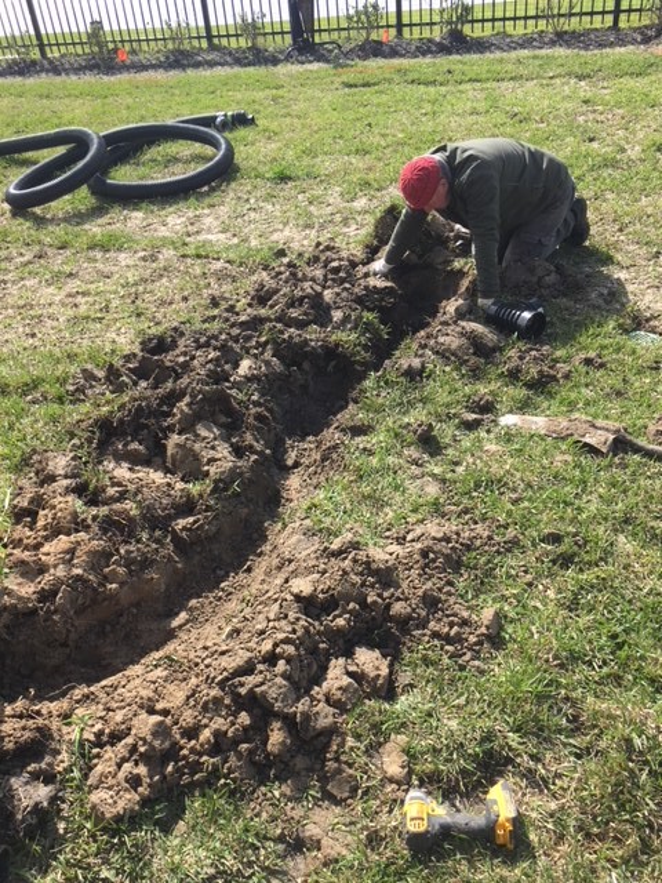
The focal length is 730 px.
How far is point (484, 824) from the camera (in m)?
2.455
